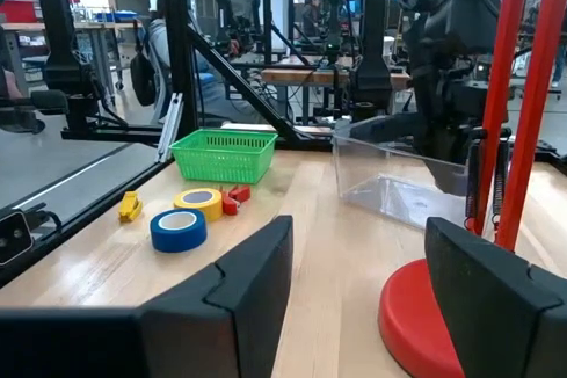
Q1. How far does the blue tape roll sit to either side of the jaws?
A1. left: 7.3 inches

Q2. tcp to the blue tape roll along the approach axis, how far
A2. 11.4 inches

